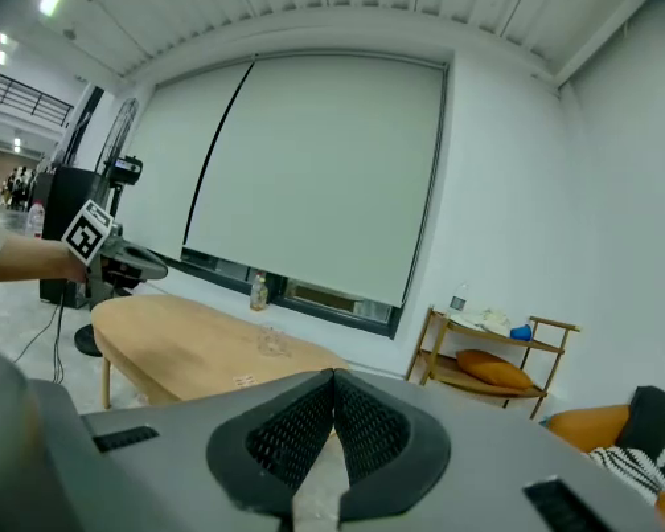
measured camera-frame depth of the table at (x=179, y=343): 0.507 metres
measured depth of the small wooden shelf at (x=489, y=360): 0.722 metres
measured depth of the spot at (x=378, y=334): 1.281 metres
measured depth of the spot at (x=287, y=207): 1.302 metres
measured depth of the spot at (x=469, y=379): 0.731 metres
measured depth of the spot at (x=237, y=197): 1.368 metres
